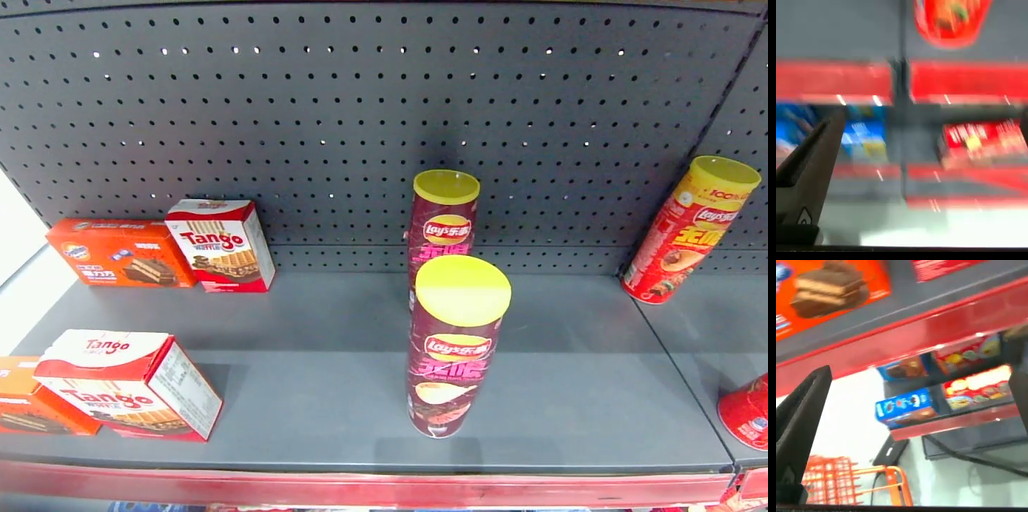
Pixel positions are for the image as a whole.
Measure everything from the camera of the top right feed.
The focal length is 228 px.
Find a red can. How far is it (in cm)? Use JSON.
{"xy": [950, 17], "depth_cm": 19.1}
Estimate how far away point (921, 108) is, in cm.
62.7
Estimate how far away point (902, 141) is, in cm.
58.4
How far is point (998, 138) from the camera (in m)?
0.492
